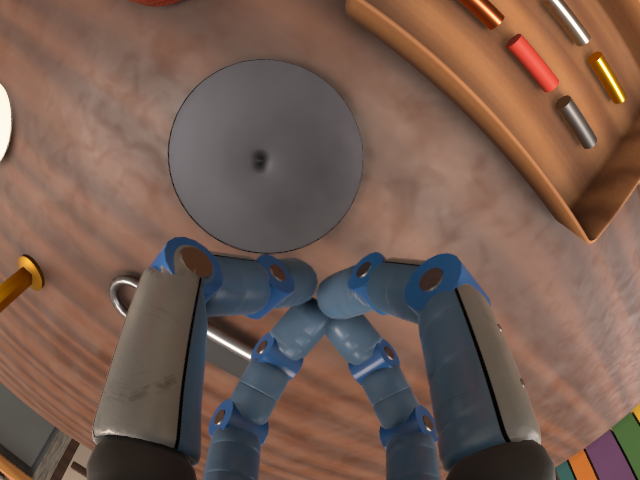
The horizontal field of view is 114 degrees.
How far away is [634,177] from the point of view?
0.478 feet

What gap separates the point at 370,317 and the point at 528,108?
19.6 centimetres

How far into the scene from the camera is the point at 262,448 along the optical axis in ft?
1.163

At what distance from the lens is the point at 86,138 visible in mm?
191

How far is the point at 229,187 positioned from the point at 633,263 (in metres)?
0.390

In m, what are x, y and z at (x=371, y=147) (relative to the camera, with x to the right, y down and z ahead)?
(0.032, -0.058, 0.192)

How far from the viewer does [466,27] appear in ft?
0.498

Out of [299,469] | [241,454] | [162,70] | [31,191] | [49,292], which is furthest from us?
[299,469]

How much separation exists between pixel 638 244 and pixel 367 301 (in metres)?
0.324

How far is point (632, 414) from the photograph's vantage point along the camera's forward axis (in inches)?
33.99

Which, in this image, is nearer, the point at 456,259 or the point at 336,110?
the point at 456,259

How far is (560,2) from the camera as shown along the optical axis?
0.122 m

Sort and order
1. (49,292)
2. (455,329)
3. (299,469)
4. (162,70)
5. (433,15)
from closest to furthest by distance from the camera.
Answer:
(455,329) → (433,15) → (162,70) → (49,292) → (299,469)

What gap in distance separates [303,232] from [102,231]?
171 mm

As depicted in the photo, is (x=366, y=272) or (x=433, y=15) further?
(x=433, y=15)

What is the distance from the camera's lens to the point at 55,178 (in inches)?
8.07

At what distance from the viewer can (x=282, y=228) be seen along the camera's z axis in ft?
0.696

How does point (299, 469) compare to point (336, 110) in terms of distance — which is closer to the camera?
point (336, 110)

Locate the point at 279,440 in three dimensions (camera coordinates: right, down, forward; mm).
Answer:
(-50, 248, 342)

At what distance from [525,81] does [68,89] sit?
32.9cm

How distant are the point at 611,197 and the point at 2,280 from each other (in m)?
0.627

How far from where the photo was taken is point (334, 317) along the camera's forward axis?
0.398 ft

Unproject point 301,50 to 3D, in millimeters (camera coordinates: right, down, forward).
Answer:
(-11, -113, 167)
